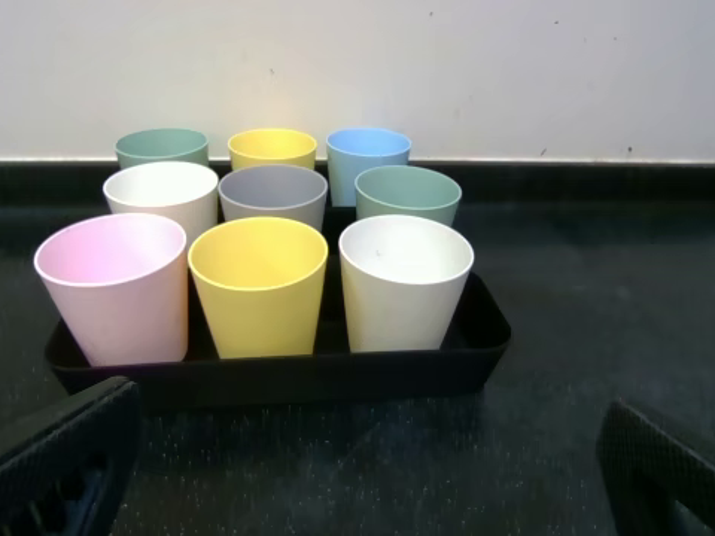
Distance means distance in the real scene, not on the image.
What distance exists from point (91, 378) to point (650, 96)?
0.570 meters

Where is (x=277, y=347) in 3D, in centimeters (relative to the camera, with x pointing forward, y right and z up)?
(25.9, -4.3, -4.3)

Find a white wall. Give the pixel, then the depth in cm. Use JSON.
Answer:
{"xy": [477, 75], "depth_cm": 47.1}

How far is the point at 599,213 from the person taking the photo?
53.4cm

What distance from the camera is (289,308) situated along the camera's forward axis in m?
0.247

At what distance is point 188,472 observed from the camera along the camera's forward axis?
0.242 metres

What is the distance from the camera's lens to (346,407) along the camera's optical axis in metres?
0.284

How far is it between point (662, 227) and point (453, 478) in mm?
414

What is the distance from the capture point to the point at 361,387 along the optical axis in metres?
0.277

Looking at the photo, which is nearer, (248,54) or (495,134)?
(248,54)

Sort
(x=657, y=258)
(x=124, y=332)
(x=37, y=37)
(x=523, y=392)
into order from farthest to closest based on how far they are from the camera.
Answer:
1. (x=657, y=258)
2. (x=37, y=37)
3. (x=523, y=392)
4. (x=124, y=332)

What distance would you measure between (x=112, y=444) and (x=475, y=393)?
0.241 metres

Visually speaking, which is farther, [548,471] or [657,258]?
[657,258]

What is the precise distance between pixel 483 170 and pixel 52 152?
432 mm

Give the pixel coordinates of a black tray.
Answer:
[484, 346]

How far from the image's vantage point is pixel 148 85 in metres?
0.433

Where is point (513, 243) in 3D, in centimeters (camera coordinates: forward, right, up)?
(46.6, 14.9, 2.3)

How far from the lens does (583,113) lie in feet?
1.673

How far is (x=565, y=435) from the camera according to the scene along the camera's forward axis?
27.6 centimetres
